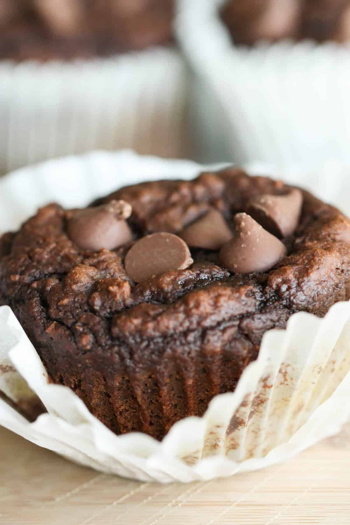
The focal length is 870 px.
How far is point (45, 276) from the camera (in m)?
0.142
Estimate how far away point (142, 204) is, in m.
0.155
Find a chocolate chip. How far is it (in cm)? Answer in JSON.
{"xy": [157, 256], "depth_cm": 13.8}
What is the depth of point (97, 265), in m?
0.140
